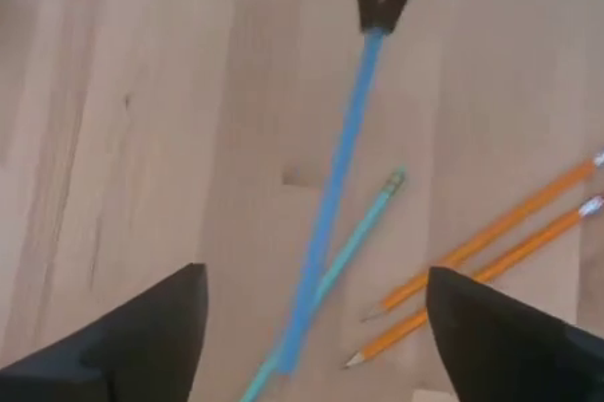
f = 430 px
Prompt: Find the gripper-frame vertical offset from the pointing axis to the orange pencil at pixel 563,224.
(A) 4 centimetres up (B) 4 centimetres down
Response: B

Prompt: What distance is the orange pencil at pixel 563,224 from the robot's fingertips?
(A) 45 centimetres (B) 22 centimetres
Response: B

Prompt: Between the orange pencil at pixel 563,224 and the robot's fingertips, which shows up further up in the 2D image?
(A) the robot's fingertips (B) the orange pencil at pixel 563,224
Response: B

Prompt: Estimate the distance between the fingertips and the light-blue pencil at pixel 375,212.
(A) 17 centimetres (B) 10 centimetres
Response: A

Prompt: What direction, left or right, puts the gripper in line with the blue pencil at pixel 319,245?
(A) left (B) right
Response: B

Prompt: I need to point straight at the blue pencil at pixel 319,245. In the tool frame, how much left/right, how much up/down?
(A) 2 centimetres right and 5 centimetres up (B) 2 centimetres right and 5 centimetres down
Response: B

